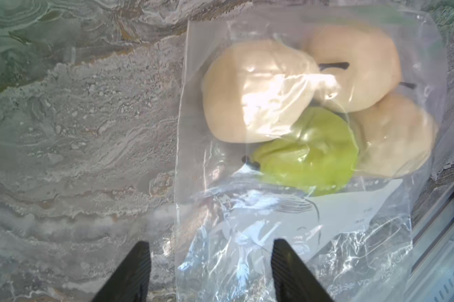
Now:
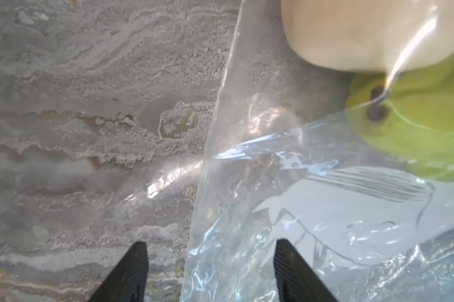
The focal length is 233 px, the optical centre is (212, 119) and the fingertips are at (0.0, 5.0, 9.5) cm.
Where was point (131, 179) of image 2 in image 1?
[136, 225]
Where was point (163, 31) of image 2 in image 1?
[145, 136]
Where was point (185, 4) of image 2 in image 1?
[155, 120]
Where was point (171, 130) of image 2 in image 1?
[157, 190]
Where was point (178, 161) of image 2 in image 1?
[164, 208]
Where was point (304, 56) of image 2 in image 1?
[219, 137]
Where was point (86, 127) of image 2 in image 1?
[107, 197]
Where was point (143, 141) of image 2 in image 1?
[141, 199]
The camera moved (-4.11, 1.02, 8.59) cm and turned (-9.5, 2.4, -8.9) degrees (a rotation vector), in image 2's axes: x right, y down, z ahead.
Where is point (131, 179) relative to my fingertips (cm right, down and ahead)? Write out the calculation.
Same point in image 1: (136, 225)
Lens distortion: small, but non-square pixels can throw off triangulation
Depth by eye ≈ 12.2 cm
Right of the camera = (x - centre x) × depth / focal length = (131 - 212) × 12.2 / 233 = -4.2 cm
Down from the camera = (y - centre y) × depth / focal length = (179 - 119) × 12.2 / 233 = 3.1 cm
From the fingertips = (right, down, depth) - fingertips = (-4.2, 3.1, 12.2) - (0.0, 5.0, 9.5) = (-4.2, -1.9, 2.7) cm
If I closed now, would that point be between the fingertips? no
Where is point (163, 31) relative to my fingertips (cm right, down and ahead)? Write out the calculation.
Same point in image 1: (145, 136)
Lens distortion: small, but non-square pixels can throw off triangulation
Depth by eye ≈ 10.8 cm
Right of the camera ≈ -2.3 cm
Down from the camera ≈ -3.9 cm
From the fingertips = (right, down, depth) - fingertips = (-2.3, -3.9, 10.8) - (0.0, 5.0, 9.5) = (-2.3, -8.9, 1.3) cm
If I closed now, would that point be between the fingertips? no
